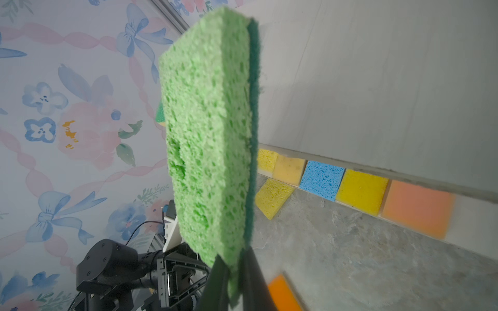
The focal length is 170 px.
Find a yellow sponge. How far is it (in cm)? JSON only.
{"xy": [274, 193], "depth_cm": 49.6}
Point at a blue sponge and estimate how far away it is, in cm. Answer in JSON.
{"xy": [322, 176], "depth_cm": 38.0}
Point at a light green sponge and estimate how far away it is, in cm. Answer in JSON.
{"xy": [210, 94], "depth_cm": 7.0}
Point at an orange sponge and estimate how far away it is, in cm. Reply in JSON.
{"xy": [284, 299], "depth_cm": 39.8}
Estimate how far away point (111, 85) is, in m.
0.53
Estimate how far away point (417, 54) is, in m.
0.12
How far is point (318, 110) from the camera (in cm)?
14.8
